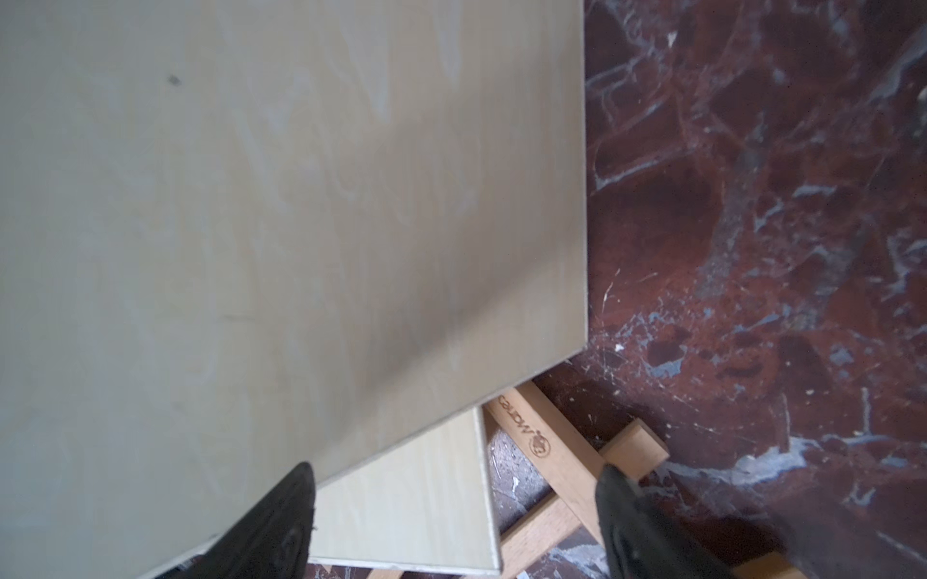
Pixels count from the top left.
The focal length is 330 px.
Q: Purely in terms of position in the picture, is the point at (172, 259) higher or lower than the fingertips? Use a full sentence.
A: In the picture, the point at (172, 259) appears higher than the fingertips.
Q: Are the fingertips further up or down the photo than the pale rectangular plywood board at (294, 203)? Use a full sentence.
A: The fingertips are further down in the photo.
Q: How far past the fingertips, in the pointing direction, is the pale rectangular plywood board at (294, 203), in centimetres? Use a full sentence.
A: For the fingertips to be even with the pale rectangular plywood board at (294, 203), the arm must advance 3.9 centimeters.
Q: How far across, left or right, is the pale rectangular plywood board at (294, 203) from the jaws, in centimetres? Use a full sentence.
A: The arm's lateral step to align the jaws with the pale rectangular plywood board at (294, 203) is 5.0 centimeters left.
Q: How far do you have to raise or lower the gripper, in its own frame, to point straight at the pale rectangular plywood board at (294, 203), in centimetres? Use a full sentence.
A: In the tool frame, the up-or-down offset from the tool line to the pale rectangular plywood board at (294, 203) is 6.5 centimeters up.
